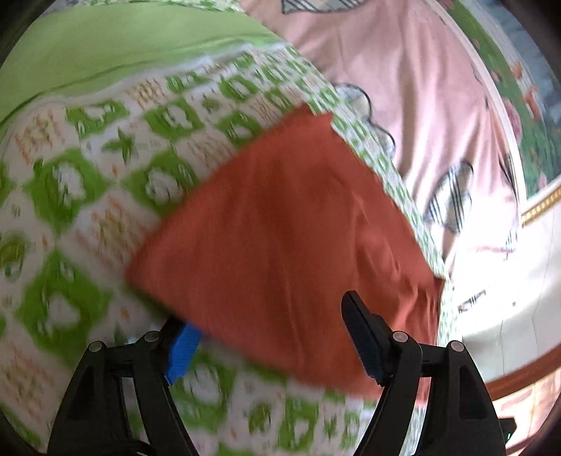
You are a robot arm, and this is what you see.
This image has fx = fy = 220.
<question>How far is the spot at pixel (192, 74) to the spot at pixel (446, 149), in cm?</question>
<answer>Roughly 50.9 cm.</answer>
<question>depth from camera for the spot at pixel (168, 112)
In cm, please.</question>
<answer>Roughly 13.4 cm.</answer>
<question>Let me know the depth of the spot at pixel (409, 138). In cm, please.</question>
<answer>Roughly 37.1 cm.</answer>
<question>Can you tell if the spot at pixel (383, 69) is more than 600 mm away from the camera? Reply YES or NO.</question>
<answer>NO.</answer>
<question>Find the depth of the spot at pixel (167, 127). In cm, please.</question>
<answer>Roughly 13.1 cm.</answer>
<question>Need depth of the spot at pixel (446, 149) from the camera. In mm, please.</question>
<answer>Roughly 348 mm.</answer>
